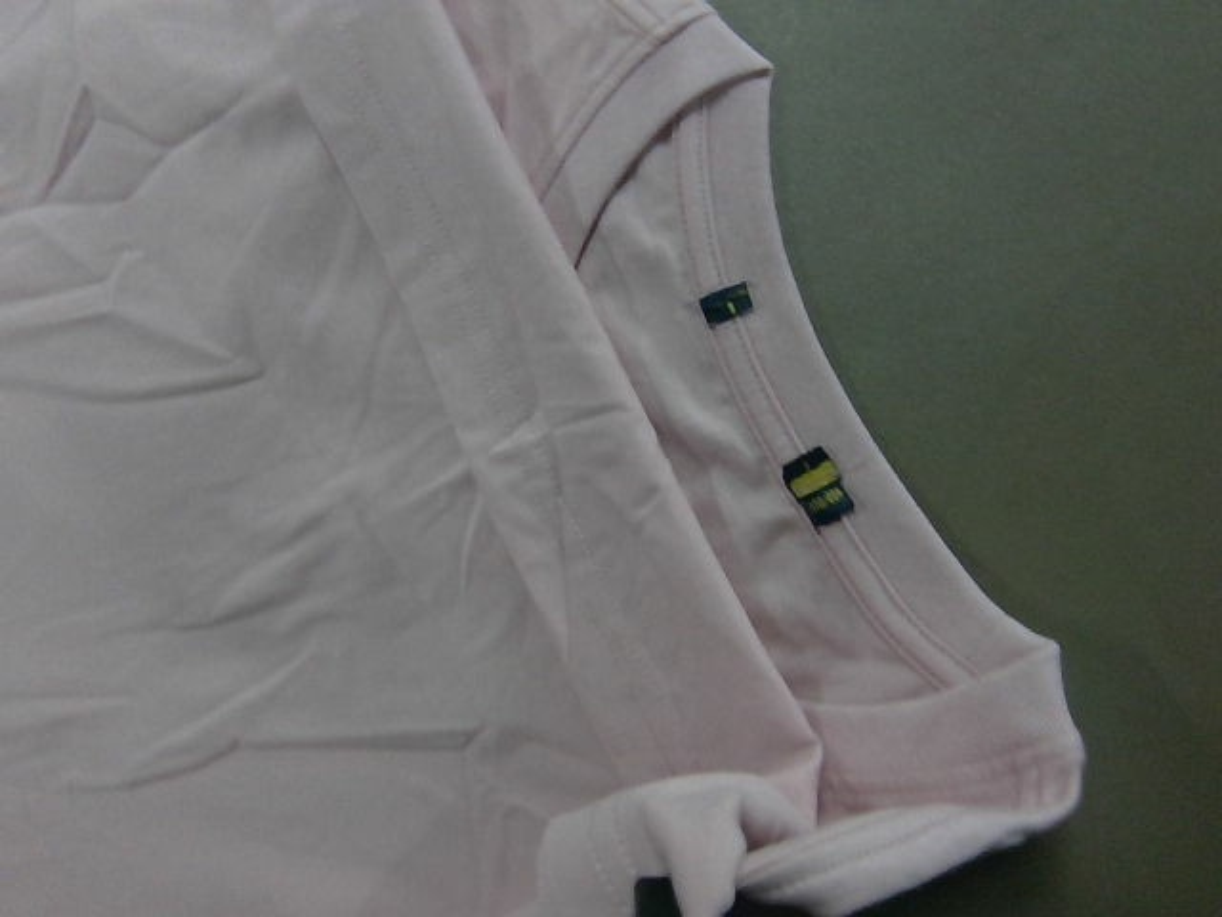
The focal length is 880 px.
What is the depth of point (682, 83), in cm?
22.4
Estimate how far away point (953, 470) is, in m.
0.209
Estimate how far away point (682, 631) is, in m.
0.217
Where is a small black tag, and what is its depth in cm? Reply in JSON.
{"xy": [812, 476], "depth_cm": 21.5}
